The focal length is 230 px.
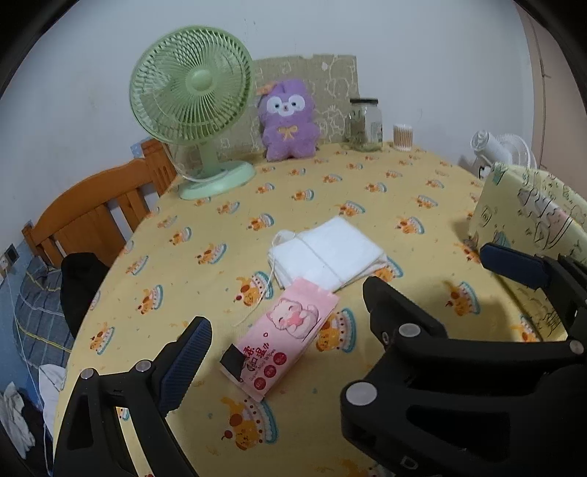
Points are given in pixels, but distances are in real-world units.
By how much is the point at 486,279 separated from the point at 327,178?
0.299m

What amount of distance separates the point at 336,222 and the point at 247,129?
19.00 inches

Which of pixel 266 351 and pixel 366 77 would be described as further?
pixel 366 77

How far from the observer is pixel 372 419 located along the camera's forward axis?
38 millimetres

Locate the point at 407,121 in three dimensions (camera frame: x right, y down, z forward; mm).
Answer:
(356, -432, 560)

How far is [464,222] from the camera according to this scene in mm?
235

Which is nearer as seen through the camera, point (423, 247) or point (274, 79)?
point (423, 247)

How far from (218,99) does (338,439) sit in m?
0.428

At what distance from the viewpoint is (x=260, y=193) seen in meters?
0.363

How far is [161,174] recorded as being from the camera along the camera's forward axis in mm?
531

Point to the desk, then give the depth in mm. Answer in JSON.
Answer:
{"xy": [367, 191], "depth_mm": 323}

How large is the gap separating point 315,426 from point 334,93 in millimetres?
686

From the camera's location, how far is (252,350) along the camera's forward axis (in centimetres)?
14.1

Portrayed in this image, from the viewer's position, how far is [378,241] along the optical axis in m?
0.227

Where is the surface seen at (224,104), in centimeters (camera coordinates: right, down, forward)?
(-11.8, -25.3, 30.0)

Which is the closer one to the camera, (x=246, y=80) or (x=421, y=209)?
(x=421, y=209)

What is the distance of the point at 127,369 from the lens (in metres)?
0.137

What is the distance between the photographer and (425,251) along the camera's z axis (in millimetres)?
206

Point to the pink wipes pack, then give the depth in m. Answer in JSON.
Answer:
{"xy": [290, 330], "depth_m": 0.144}
